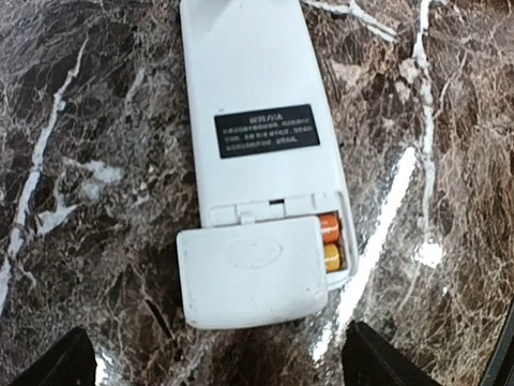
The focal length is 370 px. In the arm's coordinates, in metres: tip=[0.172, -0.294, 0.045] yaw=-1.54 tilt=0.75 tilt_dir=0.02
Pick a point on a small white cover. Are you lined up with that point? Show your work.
Small white cover: pixel (247, 275)
Going straight down, the gripper lands at: (219, 335)
Error right in the image ≈ 0.010 m
Error up in the image ≈ 0.021 m
Image right, in the arm's axes = (cos(yaw), sin(yaw)) = (cos(-1.54), sin(-1.54)) = (0.031, -1.000)
Image up, in the arm's axes = (-sin(yaw), cos(yaw)) = (1.000, 0.031)
Move = error right × image right + error up × image up = 0.010 × (0.031, -1.000) + 0.021 × (1.000, 0.031) = (0.021, -0.009) m
New position = tip + move = (0.172, -0.294) + (0.021, -0.009) = (0.193, -0.303) m
Distance to move = √(0.021² + (-0.009)²) = 0.023 m
Lined up (within 0.02 m)? 0.023 ≥ 0.02, so no
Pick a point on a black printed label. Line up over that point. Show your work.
Black printed label: pixel (257, 132)
Going straight down, the gripper lands at: (219, 335)
Error right in the image ≈ 0.015 m
Error up in the image ≈ 0.071 m
Image right, in the arm's axes = (cos(yaw), sin(yaw)) = (cos(-1.54), sin(-1.54)) = (0.031, -1.000)
Image up, in the arm's axes = (-sin(yaw), cos(yaw)) = (1.000, 0.031)
Move = error right × image right + error up × image up = 0.015 × (0.031, -1.000) + 0.071 × (1.000, 0.031) = (0.071, -0.013) m
New position = tip + move = (0.172, -0.294) + (0.071, -0.013) = (0.243, -0.307) m
Distance to move = √(0.071² + (-0.013)²) = 0.072 m
Lined up before the move (within 0.02 m)? 0.072 ≥ 0.02, so no
